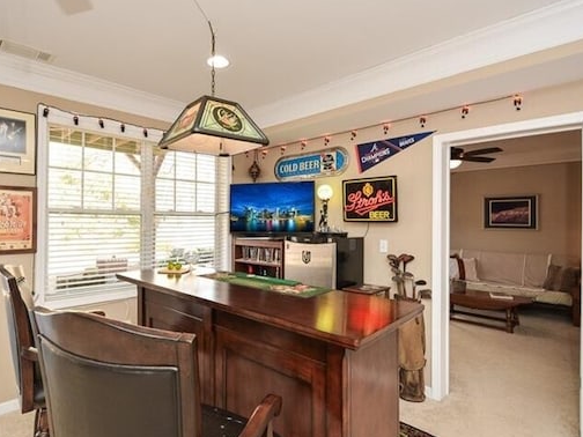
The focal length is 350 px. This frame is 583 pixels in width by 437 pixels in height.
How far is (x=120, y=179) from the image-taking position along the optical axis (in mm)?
3459

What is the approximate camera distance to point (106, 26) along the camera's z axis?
2260 mm

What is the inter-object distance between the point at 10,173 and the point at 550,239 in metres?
7.67

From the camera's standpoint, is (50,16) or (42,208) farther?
(42,208)

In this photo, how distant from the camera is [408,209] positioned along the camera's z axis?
11.1ft

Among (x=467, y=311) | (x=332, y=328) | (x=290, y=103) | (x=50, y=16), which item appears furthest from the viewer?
(x=467, y=311)

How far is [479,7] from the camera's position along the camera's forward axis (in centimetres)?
222

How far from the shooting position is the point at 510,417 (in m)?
2.86

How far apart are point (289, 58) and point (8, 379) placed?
3436 millimetres

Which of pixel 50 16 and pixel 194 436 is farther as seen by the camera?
pixel 50 16

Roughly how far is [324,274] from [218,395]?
6.29 ft

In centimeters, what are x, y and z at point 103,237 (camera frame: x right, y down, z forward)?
(-187, 19, 334)

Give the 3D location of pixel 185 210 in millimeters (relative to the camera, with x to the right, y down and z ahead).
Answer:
(-1265, -88, 4085)

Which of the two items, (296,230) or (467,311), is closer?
(296,230)

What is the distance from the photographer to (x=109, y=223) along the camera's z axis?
11.1 feet

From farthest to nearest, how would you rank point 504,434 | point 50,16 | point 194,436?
point 504,434
point 50,16
point 194,436

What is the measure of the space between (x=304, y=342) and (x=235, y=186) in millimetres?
3269

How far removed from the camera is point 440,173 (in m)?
3.17

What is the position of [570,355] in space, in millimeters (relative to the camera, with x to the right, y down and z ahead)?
(3208, 1589, 4279)

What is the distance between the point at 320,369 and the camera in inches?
52.6

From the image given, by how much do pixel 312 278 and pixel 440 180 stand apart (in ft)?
4.86

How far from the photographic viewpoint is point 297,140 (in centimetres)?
419

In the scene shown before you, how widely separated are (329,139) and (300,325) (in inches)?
118
